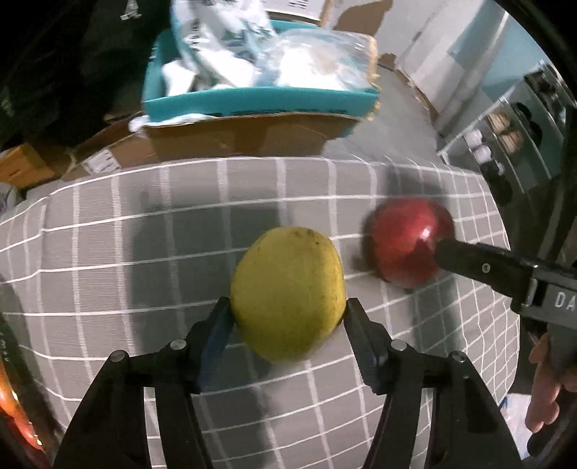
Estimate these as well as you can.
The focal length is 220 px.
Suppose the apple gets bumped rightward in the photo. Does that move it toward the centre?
no

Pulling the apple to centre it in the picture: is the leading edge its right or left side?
left

